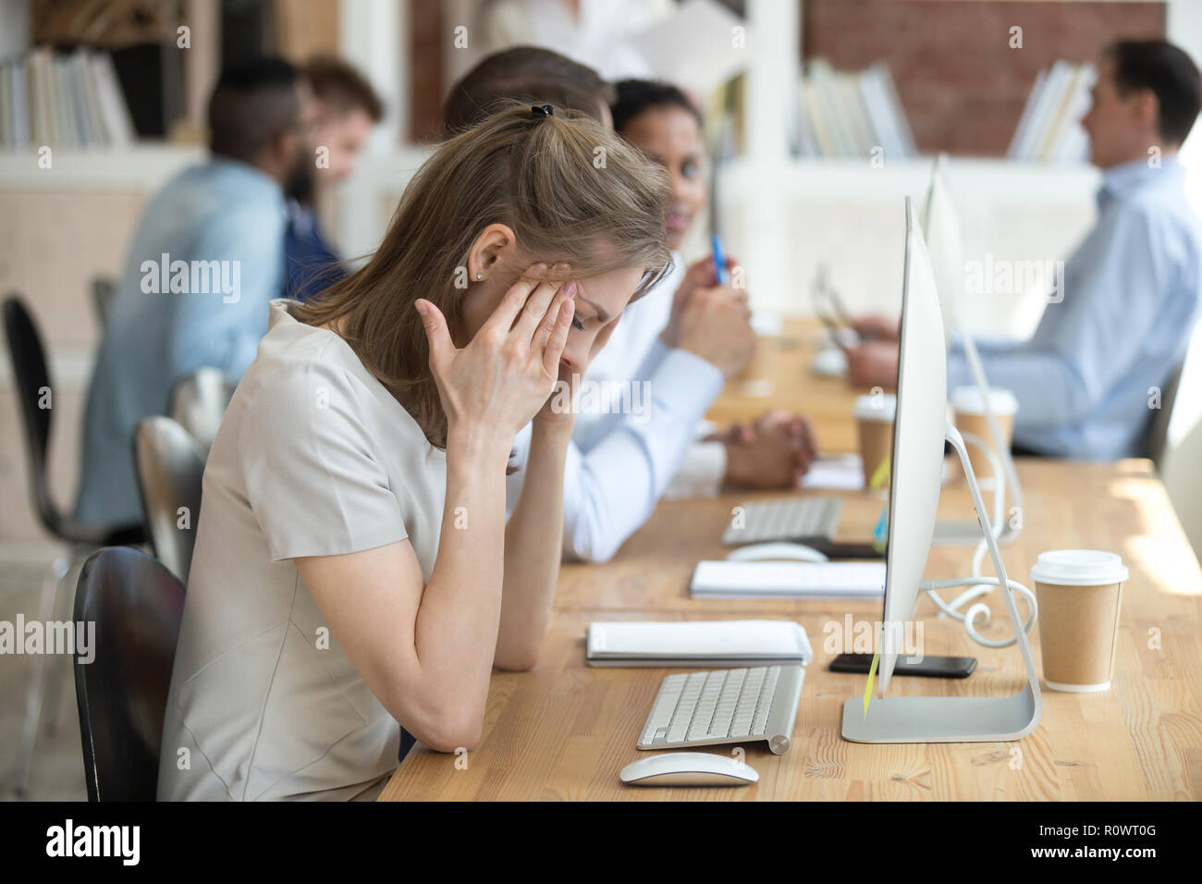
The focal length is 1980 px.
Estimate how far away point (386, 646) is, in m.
1.55
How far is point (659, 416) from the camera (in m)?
2.22
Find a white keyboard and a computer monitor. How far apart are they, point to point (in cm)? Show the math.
White keyboard: at (725, 707), depth ≈ 164.9 cm
Computer monitor: at (918, 535), depth ≈ 153.3 cm
Gap across the image ≈ 20.6 cm
Depth gap = 164.9 − 153.3 = 11.6 cm
Distance = √(gap across the image² + depth gap²) = √(20.6² + 11.6²) = 23.6 cm
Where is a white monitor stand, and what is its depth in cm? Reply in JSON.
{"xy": [956, 708], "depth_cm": 165.7}
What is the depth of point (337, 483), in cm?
156.7
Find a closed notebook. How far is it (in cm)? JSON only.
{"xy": [697, 643], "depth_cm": 181.3}
